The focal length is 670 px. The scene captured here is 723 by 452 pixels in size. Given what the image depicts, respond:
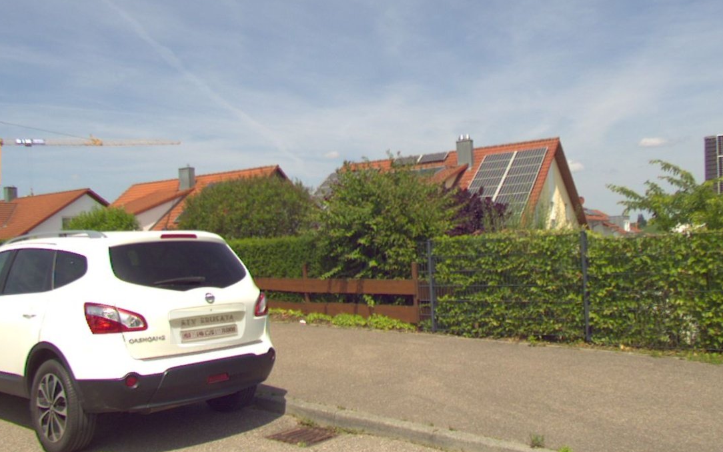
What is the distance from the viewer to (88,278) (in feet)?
15.9

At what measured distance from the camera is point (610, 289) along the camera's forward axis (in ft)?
25.6

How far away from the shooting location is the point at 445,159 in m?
33.3

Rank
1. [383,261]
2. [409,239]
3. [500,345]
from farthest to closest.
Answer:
[383,261], [409,239], [500,345]

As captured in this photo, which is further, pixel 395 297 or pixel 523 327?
pixel 395 297

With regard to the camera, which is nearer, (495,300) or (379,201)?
(495,300)

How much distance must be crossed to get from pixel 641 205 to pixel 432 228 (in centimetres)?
710

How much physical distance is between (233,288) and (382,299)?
17.8ft

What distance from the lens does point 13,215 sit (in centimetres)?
4844

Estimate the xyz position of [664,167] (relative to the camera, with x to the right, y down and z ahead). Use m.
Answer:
(6.52, -1.22, 14.35)

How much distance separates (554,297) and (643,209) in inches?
309

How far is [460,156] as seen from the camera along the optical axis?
31.8 m

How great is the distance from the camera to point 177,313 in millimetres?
4847

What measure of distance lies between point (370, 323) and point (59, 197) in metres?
45.3

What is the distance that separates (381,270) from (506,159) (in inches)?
853

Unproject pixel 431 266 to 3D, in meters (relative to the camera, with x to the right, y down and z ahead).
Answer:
(0.98, 0.55, 9.33)

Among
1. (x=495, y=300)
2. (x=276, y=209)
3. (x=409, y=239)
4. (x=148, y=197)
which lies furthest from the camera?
(x=148, y=197)

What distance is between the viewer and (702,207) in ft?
47.0

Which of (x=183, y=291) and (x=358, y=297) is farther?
(x=358, y=297)

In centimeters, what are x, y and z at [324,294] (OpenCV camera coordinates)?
(-61, 110, 1099)

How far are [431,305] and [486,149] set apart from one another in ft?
80.2

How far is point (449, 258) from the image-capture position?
918cm

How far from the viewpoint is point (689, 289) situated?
718 cm
